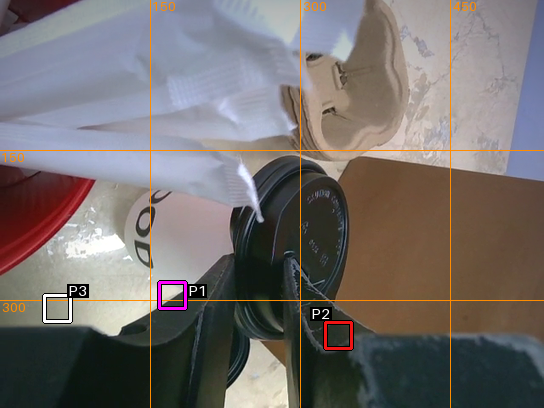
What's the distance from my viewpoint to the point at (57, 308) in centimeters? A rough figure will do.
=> 22
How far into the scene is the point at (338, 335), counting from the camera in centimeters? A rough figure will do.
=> 7
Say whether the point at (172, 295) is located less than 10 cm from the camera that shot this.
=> nope
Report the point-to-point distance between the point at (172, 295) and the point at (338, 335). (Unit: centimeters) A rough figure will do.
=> 23
